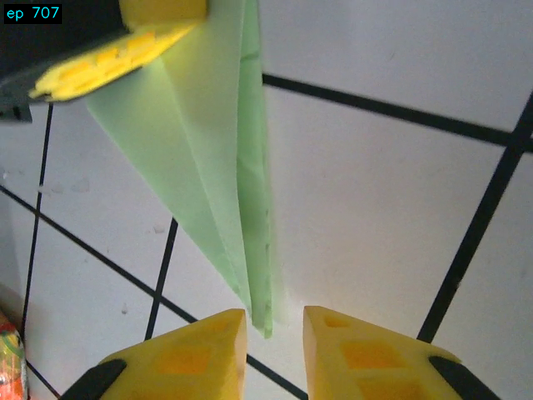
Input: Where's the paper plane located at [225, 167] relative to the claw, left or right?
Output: left
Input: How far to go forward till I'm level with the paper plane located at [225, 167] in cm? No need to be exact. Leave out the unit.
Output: 5
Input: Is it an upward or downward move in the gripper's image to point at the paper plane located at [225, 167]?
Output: up
